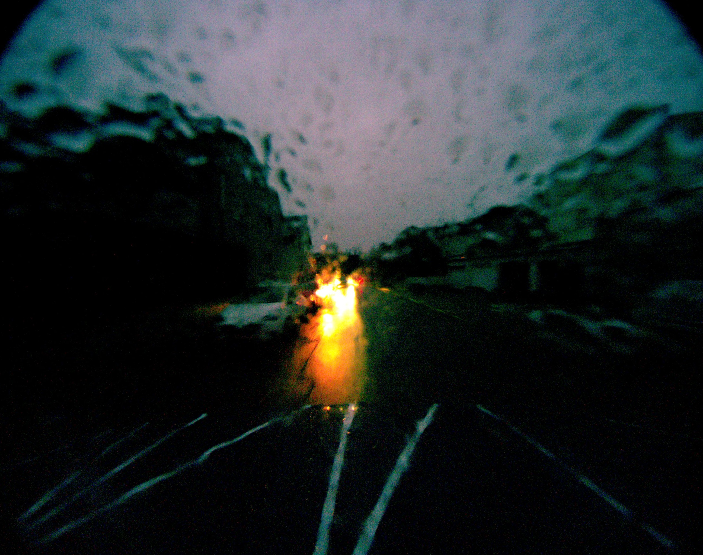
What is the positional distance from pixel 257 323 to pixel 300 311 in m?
2.17

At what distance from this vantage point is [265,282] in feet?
55.2

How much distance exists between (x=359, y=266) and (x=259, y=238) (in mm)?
45763

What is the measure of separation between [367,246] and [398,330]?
153ft

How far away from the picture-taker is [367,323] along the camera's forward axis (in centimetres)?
918

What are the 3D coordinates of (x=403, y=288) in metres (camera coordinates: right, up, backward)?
(5.05, -0.77, -24.34)

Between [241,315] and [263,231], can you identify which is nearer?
[241,315]

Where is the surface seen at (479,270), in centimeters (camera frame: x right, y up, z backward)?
(985, 73, -1918)

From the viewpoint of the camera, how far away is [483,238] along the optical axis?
2848cm

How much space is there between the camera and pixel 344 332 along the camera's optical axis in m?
7.37

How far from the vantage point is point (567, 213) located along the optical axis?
20.7m

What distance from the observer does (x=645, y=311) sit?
13.3 feet

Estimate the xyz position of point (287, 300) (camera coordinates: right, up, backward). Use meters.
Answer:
(-1.83, -0.56, -6.88)

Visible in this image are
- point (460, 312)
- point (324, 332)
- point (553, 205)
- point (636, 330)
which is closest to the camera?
point (636, 330)

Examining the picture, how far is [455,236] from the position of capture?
32550mm

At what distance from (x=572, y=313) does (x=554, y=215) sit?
16297mm

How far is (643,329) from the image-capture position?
395 cm

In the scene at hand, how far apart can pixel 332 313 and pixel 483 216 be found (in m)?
31.5

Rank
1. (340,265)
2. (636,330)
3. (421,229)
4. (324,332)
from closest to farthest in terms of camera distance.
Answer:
(636,330)
(324,332)
(421,229)
(340,265)

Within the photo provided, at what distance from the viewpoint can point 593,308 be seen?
11.1 m

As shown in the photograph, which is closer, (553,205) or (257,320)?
(257,320)

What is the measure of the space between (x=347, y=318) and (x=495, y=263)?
12998 mm

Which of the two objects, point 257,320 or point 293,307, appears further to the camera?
point 293,307
